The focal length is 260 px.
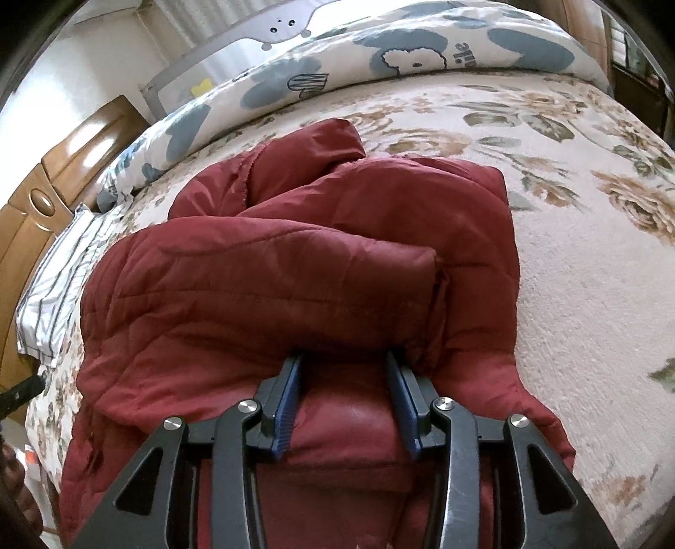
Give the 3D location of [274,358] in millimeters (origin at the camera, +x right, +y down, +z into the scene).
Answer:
(-33, 33, 119)

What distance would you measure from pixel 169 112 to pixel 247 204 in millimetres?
1653

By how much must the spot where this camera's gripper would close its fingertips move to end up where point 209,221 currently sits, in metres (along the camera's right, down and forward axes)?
(-0.077, -0.075, 0.001)

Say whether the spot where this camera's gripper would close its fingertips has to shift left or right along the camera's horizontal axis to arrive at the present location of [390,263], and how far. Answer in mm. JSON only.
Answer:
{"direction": "right", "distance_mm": 18}

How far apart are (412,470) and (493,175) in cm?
16.9

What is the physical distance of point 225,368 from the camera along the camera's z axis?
4.53 inches

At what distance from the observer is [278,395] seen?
8.3 centimetres

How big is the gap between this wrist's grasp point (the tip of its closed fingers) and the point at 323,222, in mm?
73

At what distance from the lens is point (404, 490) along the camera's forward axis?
76 mm

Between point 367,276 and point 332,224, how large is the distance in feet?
0.14

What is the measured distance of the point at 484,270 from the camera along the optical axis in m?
0.11

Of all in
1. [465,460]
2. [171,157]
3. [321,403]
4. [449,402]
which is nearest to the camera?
[465,460]

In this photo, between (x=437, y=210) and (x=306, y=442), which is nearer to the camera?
(x=306, y=442)

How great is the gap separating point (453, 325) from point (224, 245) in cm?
11.5

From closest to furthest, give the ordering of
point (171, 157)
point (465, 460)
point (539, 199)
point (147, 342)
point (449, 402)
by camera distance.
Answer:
point (465, 460) < point (449, 402) < point (147, 342) < point (539, 199) < point (171, 157)

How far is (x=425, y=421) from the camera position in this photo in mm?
71

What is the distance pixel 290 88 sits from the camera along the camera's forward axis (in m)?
0.49

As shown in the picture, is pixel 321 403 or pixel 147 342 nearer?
pixel 321 403

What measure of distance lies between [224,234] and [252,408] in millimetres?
87

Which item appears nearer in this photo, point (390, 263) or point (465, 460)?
point (465, 460)

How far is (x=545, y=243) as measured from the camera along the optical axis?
0.495ft

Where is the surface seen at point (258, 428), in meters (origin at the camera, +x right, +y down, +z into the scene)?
(-0.027, 0.044, 0.071)

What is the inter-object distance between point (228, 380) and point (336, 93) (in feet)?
2.14

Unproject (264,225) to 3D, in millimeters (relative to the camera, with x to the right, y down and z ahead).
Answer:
(-38, -31, 119)

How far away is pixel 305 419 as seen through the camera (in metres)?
0.09

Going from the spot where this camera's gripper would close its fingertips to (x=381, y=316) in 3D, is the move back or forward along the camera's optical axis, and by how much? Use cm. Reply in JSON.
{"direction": "back", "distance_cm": 2.1}

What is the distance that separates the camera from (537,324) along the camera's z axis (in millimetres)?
126
